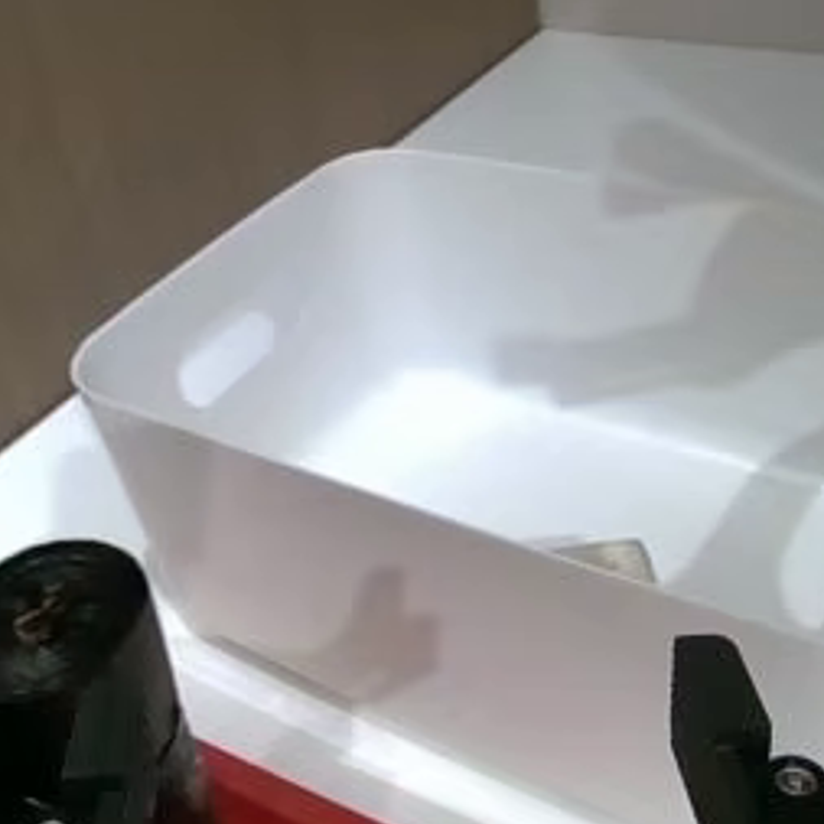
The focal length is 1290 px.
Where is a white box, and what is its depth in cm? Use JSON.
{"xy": [441, 369], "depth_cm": 58.4}
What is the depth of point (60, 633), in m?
0.26
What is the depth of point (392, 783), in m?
0.41
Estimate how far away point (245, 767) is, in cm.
34.3
